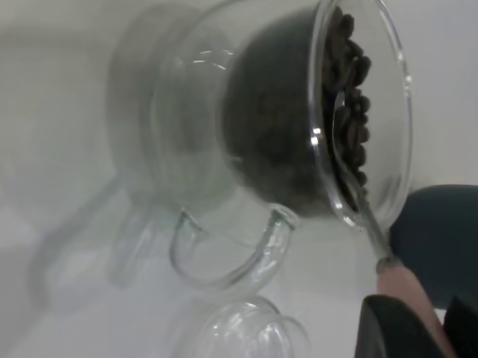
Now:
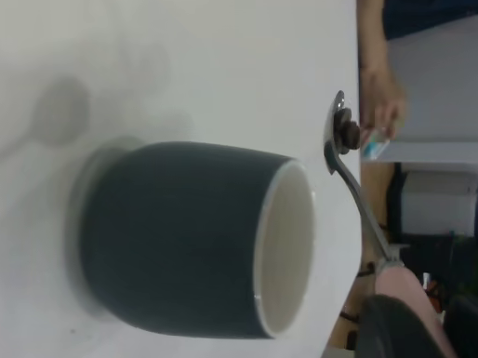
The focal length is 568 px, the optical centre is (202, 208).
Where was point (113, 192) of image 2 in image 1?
[416, 213]
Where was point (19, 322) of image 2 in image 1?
[366, 280]
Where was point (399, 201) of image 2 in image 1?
out of view
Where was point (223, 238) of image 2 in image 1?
out of view
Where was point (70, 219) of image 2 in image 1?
[385, 229]
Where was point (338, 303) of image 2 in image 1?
out of view
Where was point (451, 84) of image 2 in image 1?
out of view
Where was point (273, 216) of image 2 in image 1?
out of view
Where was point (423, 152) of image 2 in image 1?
out of view
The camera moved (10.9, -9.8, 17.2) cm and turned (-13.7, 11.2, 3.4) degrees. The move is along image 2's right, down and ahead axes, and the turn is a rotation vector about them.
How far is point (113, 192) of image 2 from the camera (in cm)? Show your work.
Match in image 1: (416, 213)
Lens distortion: small
With the camera's turn undone = (416, 213) rotated by (13.7, -11.2, -3.4) degrees = (296, 69)
Parallax in x = 296 - 113 = 183 px
Pixels from centre = 296 - 202 = 94 px
Depth = (focal length * move right - pixels from centre * move ahead) / parallax = (568 * 10.9 - 94 * 17.2) / 183 = (6191.2 - 1616.8) / 183 = 4574.4 / 183 = 25.0 cm
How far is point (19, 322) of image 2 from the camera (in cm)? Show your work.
Match in image 1: (366, 280)
Lens distortion: small
With the camera's turn undone = (366, 280) rotated by (13.7, -11.2, -3.4) degrees = (250, 137)
Parallax in x = 250 - 19 = 231 px
Pixels from centre = 250 - 202 = 48 px
Depth = (focal length * move right - pixels from centre * move ahead) / parallax = (568 * 10.9 - 48 * 17.2) / 231 = (6191.2 - 825.6) / 231 = 5365.6 / 231 = 23.2 cm
